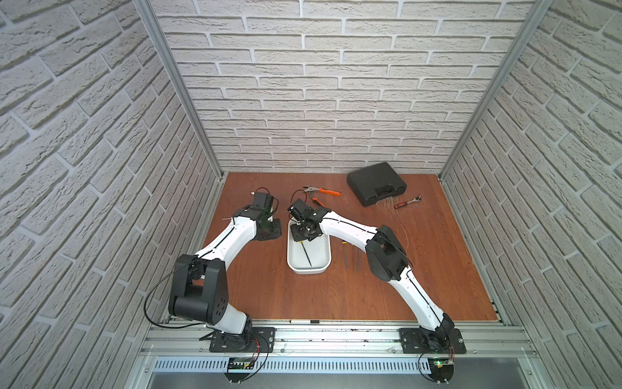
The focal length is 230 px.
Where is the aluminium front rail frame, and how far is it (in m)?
(309, 348), 0.763 m
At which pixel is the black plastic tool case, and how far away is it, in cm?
(371, 184), 112.7 cm
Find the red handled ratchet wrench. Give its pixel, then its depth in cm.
(401, 205), 110.0 cm
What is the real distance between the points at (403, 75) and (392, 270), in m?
0.718
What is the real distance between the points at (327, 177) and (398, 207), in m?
0.384
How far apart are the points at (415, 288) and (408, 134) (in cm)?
72.1
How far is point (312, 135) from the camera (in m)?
1.096
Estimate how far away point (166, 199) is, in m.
0.841
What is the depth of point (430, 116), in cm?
101.8
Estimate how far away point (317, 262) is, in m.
0.919
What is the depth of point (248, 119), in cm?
103.1
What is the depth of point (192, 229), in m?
1.030
